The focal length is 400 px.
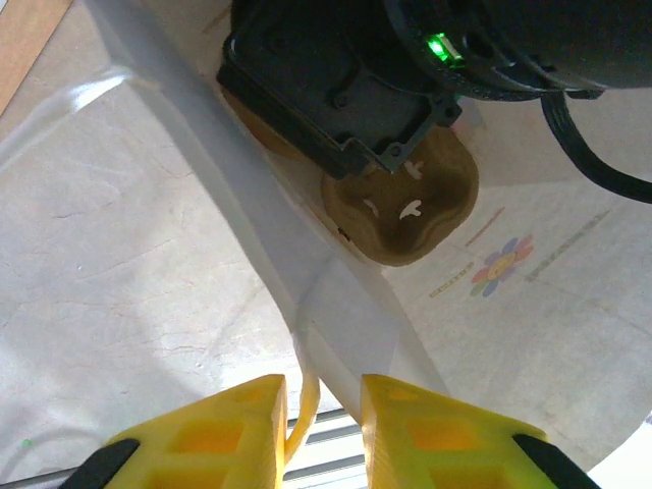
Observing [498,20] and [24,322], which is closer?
[498,20]

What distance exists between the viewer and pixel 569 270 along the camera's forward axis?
35.3cm

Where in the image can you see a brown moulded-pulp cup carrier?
(402, 205)

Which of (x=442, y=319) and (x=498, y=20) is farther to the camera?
(x=442, y=319)

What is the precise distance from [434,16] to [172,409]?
1.186 feet

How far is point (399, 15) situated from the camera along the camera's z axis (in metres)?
0.079

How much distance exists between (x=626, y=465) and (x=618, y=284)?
0.182 meters

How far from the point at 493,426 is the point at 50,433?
1.298 feet

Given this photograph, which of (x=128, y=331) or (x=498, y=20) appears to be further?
(x=128, y=331)

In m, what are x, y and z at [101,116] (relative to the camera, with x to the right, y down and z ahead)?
(-0.181, -0.107, 0.327)

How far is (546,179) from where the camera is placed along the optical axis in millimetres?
335

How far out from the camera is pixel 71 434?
1.112 feet

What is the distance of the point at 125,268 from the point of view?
336 mm

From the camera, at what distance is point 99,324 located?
1.103ft

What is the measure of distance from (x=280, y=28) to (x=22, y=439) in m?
0.399

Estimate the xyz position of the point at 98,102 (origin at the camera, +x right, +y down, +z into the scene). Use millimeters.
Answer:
(-182, -118, 326)

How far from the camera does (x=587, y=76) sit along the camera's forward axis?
0.207 ft

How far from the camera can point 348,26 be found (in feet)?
0.354
